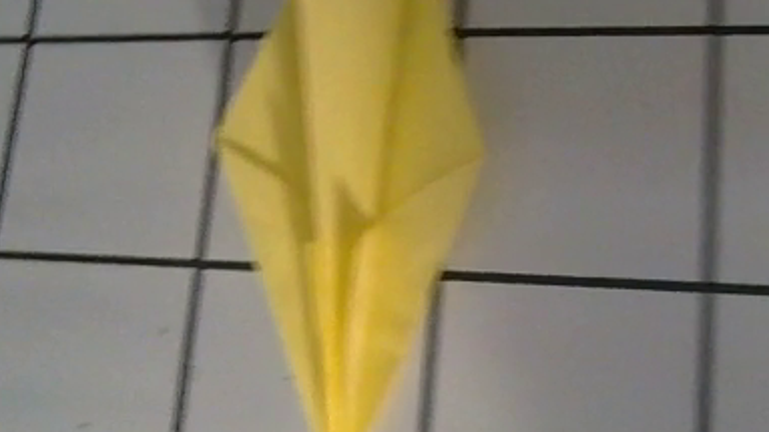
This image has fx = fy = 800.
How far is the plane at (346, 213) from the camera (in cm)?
30.2
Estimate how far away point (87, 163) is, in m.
0.341
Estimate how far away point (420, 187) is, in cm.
29.0
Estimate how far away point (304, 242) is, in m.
0.286
